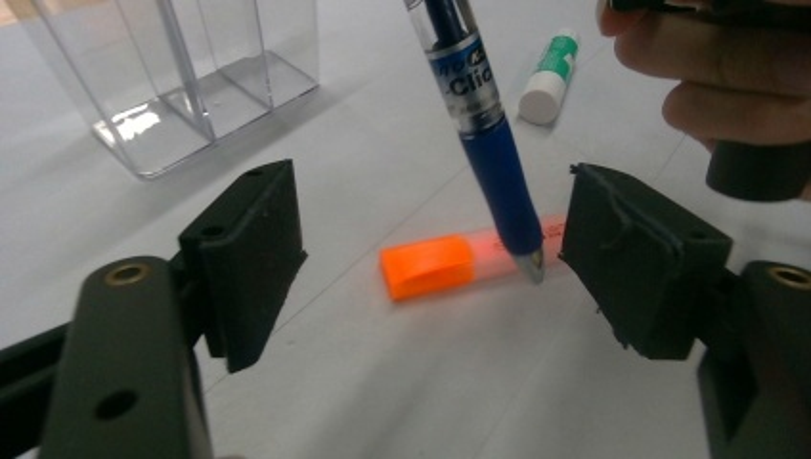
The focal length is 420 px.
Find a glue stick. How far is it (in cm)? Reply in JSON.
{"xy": [542, 100], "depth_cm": 26.9}
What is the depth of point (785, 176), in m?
0.132
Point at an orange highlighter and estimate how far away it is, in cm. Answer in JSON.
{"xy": [440, 262], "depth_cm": 19.0}
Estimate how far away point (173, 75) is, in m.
0.192
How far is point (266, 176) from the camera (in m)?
0.099
